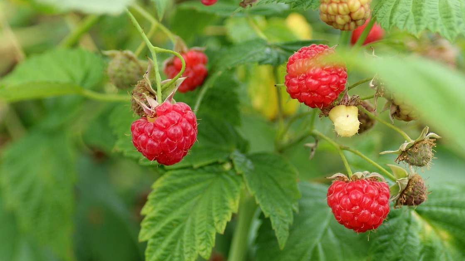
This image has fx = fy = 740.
<question>How long does the green stem @ column 151, row 52 measure from end to end?</question>
<answer>3.0 cm.</answer>
<question>Tell me the distance from the viewpoint to the raspberry @ column 166, row 133.
A. 22.0 cm
B. 10.2 cm</question>
<answer>A. 22.0 cm</answer>
<question>Does the raspberry @ column 166, row 133 fit in 1 cm of space side to side?
A. Yes
B. No</question>
<answer>B. No</answer>
